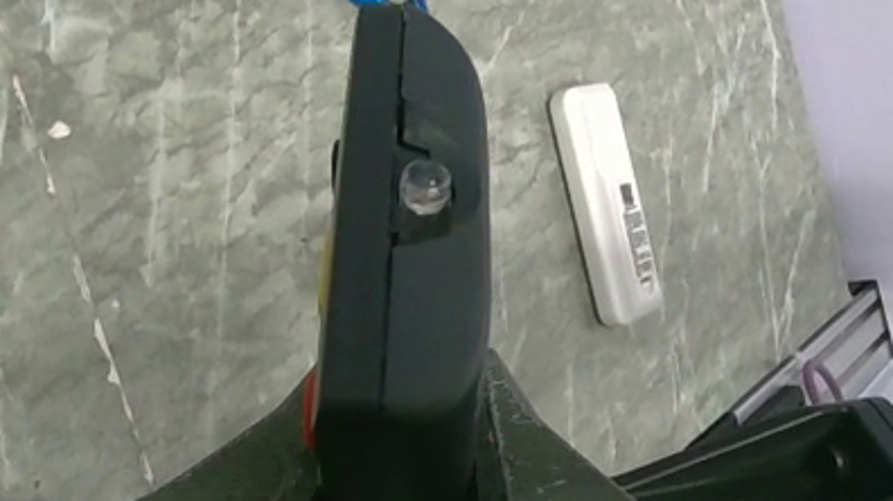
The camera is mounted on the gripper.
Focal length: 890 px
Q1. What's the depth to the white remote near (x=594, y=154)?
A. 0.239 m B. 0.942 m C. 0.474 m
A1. C

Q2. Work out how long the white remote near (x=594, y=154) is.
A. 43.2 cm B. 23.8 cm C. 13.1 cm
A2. C

